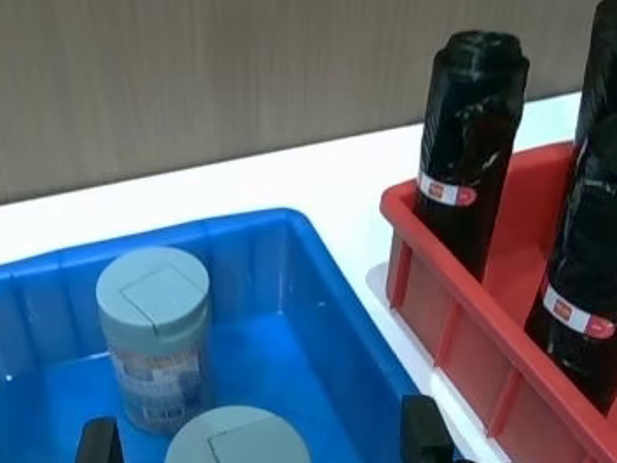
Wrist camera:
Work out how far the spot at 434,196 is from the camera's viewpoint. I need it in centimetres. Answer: Depth: 34.3 centimetres.
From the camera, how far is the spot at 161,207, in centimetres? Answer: The depth is 47.2 centimetres.
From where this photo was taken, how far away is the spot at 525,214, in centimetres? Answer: About 42.3 centimetres from the camera.
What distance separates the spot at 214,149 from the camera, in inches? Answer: 20.1 inches.
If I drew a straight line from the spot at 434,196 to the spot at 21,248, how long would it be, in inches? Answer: Roughly 10.2 inches in a straight line.
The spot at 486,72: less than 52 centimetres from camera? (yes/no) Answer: yes
